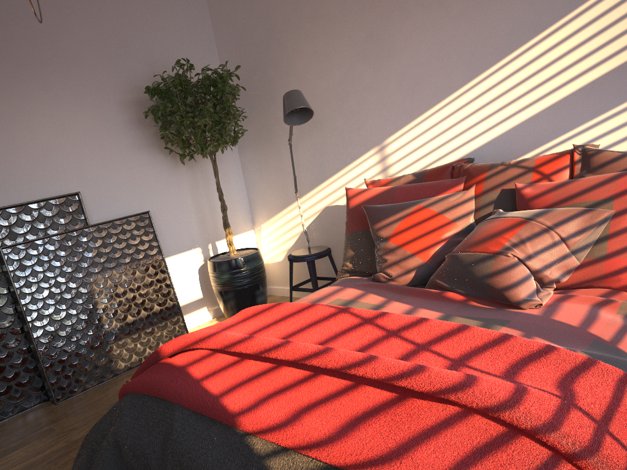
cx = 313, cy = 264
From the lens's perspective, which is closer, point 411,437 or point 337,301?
point 411,437

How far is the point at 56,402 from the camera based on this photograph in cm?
335

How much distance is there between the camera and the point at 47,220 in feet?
11.5

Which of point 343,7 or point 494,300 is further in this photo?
point 343,7

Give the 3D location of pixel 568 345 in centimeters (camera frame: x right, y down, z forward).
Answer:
(83, 26, 177)

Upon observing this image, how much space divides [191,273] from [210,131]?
1.15 meters

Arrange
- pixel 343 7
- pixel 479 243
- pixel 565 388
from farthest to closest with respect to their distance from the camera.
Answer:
pixel 343 7
pixel 479 243
pixel 565 388

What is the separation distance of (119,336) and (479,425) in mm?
2906

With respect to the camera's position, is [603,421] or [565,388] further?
[565,388]

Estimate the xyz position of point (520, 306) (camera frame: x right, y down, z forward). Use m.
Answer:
(0.80, 0.16, 2.09)

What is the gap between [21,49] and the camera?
11.3 ft

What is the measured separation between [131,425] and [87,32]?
2.90 m

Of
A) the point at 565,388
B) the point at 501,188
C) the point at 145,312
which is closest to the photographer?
the point at 565,388

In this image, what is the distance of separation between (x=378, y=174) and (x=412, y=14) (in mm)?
1031

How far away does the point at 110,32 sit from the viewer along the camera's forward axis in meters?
3.86

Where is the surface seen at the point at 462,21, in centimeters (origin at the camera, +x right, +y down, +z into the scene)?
(85, -140, 311)

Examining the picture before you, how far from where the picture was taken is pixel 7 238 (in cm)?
332

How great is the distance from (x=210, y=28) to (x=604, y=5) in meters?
3.01

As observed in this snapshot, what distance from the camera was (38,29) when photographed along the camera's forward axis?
138 inches

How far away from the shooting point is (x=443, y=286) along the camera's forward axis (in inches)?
96.4

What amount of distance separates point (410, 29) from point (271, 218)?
6.40ft

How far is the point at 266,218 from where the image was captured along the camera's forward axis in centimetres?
472

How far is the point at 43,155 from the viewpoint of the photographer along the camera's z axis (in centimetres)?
355
